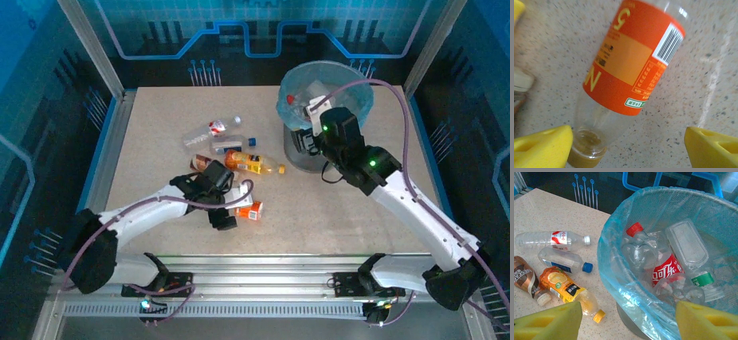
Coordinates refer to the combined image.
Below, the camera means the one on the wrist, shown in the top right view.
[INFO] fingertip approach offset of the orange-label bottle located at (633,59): 2.1 cm
